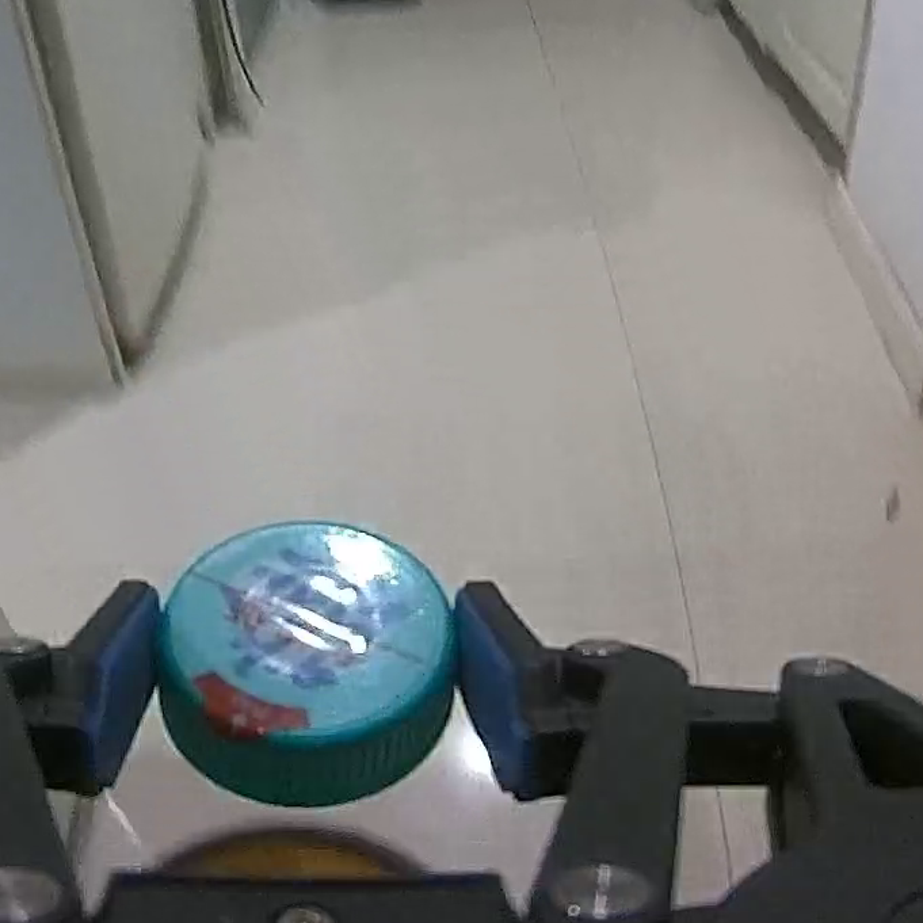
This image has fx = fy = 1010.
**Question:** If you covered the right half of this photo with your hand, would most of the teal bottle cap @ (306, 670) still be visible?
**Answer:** Yes.

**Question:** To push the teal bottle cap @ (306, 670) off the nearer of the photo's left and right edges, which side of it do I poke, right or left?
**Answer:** Right.

